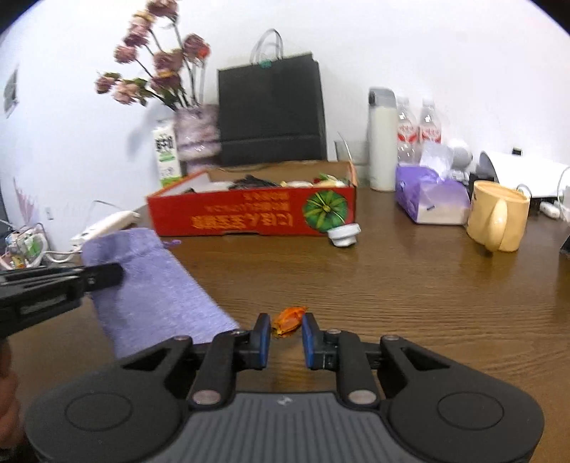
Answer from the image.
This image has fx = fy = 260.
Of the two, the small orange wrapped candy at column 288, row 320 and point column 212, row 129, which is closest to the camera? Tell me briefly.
The small orange wrapped candy at column 288, row 320 is closer to the camera.
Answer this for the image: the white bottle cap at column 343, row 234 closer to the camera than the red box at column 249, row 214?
yes
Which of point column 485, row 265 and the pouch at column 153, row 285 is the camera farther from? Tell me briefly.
Point column 485, row 265 is the more distant one.
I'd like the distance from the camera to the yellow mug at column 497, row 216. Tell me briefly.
The yellow mug at column 497, row 216 sits about 9.4 inches away.
